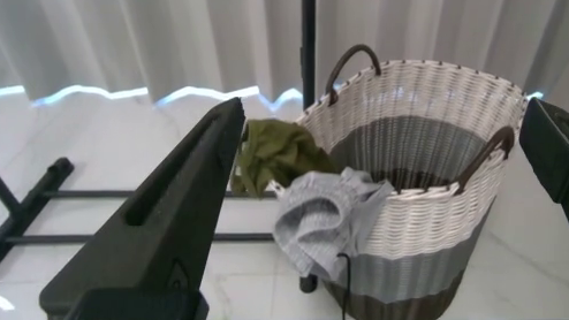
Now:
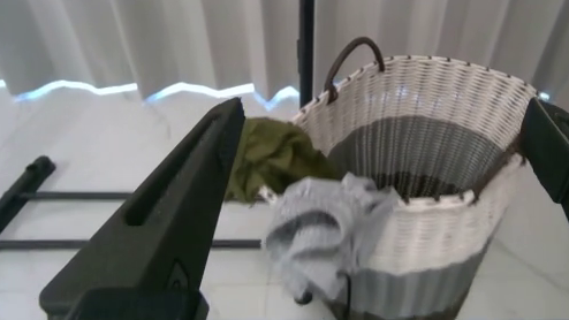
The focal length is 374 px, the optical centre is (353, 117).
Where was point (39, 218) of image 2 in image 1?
[62, 214]
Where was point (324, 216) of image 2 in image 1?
[326, 204]
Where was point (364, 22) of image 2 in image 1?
[363, 26]
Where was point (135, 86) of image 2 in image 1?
[145, 91]
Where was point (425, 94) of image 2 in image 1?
[420, 96]
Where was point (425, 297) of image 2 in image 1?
[419, 281]
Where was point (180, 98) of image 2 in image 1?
[188, 101]
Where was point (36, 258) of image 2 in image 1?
[62, 251]
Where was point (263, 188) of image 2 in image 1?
[271, 182]
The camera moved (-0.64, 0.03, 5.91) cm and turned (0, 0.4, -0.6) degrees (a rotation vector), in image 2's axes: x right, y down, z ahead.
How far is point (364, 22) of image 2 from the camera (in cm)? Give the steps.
Match in image 1: (363, 26)
Lens distortion: small
Corrected for the turn = (363, 26) rotated by (0, -0.4, 0.6) degrees = (361, 26)
Disparity in y = 26 − 22 = 4 px, too small to triangulate
Depth ≈ 125.9 cm
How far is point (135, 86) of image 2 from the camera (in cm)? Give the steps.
Match in image 1: (145, 91)
Lens distortion: small
Corrected for the turn = (145, 91) rotated by (0, -0.4, 0.6) degrees = (142, 89)
Disparity in x = 142 − 135 = 7 px, too small to triangulate
Depth ≈ 133.7 cm
